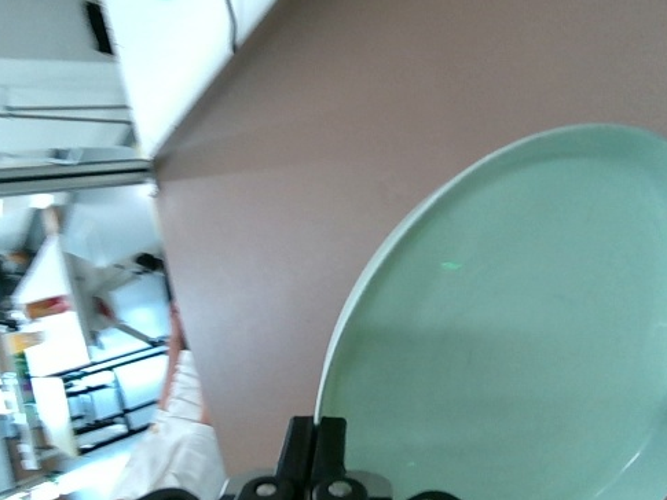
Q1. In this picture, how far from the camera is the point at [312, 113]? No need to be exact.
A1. 0.64 m

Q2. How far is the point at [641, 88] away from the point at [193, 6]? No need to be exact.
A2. 0.70 m

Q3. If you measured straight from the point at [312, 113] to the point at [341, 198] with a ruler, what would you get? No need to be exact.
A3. 0.11 m

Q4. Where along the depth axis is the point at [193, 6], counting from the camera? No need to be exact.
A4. 0.84 m

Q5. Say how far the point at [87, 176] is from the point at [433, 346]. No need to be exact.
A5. 1.01 m

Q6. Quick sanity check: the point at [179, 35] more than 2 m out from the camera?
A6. no

